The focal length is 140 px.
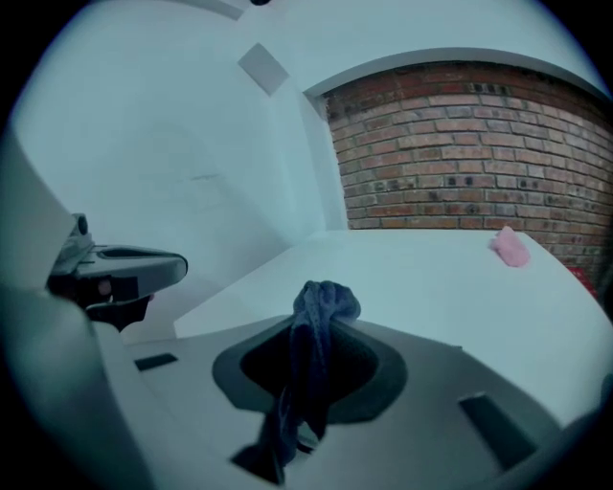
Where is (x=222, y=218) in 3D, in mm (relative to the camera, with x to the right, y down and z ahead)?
(-285, -82, 411)

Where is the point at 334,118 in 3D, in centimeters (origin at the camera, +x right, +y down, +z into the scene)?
(11.0, -63.3, 58.4)

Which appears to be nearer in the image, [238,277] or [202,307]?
[202,307]

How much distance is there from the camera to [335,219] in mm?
698

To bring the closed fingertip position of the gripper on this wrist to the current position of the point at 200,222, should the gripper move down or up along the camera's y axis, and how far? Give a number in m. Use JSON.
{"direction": "up", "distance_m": 0.117}

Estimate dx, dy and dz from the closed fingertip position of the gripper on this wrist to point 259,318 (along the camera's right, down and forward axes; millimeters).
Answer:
(-84, 73, 117)

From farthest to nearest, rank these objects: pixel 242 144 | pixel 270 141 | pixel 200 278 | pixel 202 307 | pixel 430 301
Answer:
pixel 270 141
pixel 242 144
pixel 200 278
pixel 202 307
pixel 430 301

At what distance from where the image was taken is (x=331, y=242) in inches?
19.23

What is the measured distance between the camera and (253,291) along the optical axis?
12.04 inches

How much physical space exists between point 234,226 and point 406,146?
0.75m

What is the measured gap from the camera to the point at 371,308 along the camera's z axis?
0.646 feet

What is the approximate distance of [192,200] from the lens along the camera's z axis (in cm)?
33.5

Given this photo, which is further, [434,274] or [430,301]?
[434,274]

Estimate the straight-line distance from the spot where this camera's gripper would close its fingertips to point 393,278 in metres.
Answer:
0.21

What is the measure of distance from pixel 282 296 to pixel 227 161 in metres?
0.46

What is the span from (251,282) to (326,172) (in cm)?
55.7

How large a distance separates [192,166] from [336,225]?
0.62 m

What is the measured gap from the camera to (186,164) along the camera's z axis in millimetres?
304

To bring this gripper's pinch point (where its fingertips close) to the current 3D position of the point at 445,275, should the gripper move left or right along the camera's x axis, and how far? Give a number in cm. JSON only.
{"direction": "right", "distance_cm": 25.2}

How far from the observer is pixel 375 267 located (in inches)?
11.51

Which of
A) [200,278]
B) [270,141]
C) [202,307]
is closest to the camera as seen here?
[202,307]

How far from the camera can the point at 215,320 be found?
0.23 metres

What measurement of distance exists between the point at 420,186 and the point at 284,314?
2.293 feet

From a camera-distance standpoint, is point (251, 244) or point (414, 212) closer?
point (251, 244)

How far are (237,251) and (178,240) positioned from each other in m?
0.18

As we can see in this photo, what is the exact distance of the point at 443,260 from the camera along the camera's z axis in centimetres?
24.4

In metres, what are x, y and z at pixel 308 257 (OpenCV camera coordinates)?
(-0.011, 0.038, 0.414)
